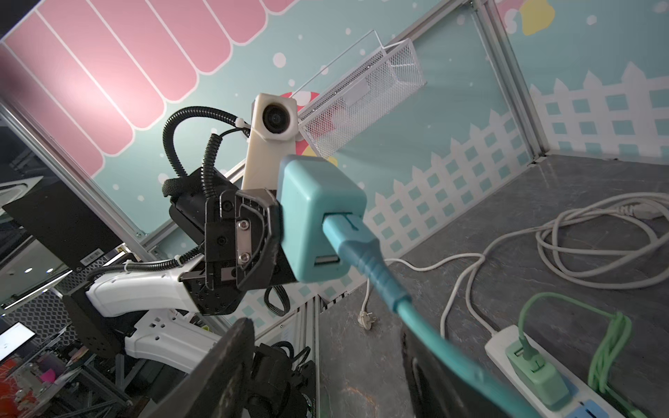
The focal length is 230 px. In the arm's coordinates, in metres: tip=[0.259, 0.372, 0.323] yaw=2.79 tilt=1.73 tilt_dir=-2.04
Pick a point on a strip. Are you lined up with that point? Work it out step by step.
Strip: pixel (498, 348)
Where the gripper would land if lowered straight down: below the image
Error right in the image: about 0.085 m
Error up in the image: about 0.165 m
Image right, in the arm's axes = (cos(yaw), sin(yaw)) = (cos(2.79), sin(2.79)) = (-0.939, 0.344)
Image up, in the arm's axes = (-sin(yaw), cos(yaw)) = (-0.344, -0.939)
Move = error right * image right + error up * image up = 0.085 * (-0.939, 0.344) + 0.165 * (-0.344, -0.939) = (-0.137, -0.126) m
Goal = tip + move = (0.259, 0.372) + (-0.137, -0.126) = (0.122, 0.246) m
Length of the move = sqrt((-0.137)^2 + (-0.126)^2) = 0.186 m
Lined up (within 0.02 m)? 0.186 >= 0.02, so no
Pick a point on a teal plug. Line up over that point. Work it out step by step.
Teal plug: pixel (319, 216)
Where the gripper would land if lowered straight down: below the image
Error right in the image: about 0.023 m
Error up in the image: about 0.003 m
Image right, in the arm's axes = (cos(yaw), sin(yaw)) = (cos(2.79), sin(2.79)) = (-0.939, 0.344)
Image up, in the arm's axes = (-sin(yaw), cos(yaw)) = (-0.344, -0.939)
Move = error right * image right + error up * image up = 0.023 * (-0.939, 0.344) + 0.003 * (-0.344, -0.939) = (-0.023, 0.005) m
Goal = tip + move = (0.259, 0.372) + (-0.023, 0.005) = (0.236, 0.377) m
Length of the move = sqrt((-0.023)^2 + 0.005^2) = 0.024 m
Already lined up (within 0.02 m)? 0.024 >= 0.02, so no
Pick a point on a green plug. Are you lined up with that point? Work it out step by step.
Green plug: pixel (535, 377)
Where the gripper would land if lowered straight down: below the image
Error right in the image: about 0.091 m
Error up in the image: about 0.098 m
Image right, in the arm's axes = (cos(yaw), sin(yaw)) = (cos(2.79), sin(2.79)) = (-0.939, 0.344)
Image up, in the arm's axes = (-sin(yaw), cos(yaw)) = (-0.344, -0.939)
Move = error right * image right + error up * image up = 0.091 * (-0.939, 0.344) + 0.098 * (-0.344, -0.939) = (-0.119, -0.061) m
Goal = tip + move = (0.259, 0.372) + (-0.119, -0.061) = (0.140, 0.311) m
Length of the move = sqrt((-0.119)^2 + (-0.061)^2) = 0.134 m
Lined up (within 0.02 m)? 0.134 >= 0.02, so no
